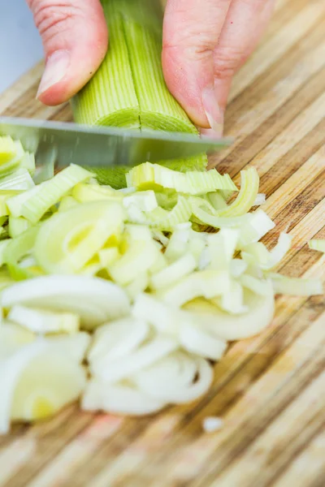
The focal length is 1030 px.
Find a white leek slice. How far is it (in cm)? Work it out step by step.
Position in the image: (178, 179)
Edge pixels: (126, 175), (235, 185)
Apparent span = sqrt((235 - 126)**2 + (185 - 175)**2) = 109 px
Actual span ~ 3.7 cm
Depth = focal length * actual span / apparent span = 1030 * 3.7 / 109 = 35.0 cm
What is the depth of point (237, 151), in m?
0.380
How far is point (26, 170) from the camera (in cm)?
35.6
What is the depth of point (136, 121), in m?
0.360
